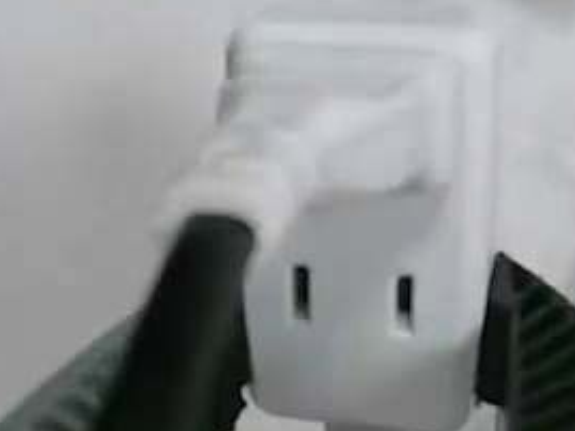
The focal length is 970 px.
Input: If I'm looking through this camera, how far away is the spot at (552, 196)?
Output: 21.1 centimetres
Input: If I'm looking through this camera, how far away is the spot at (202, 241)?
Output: 9.6 centimetres
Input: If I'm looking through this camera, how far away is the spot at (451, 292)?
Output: 13.7 centimetres
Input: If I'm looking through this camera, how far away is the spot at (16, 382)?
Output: 24.8 centimetres
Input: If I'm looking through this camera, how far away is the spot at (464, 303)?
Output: 13.8 centimetres
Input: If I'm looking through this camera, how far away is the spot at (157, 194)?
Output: 23.7 centimetres
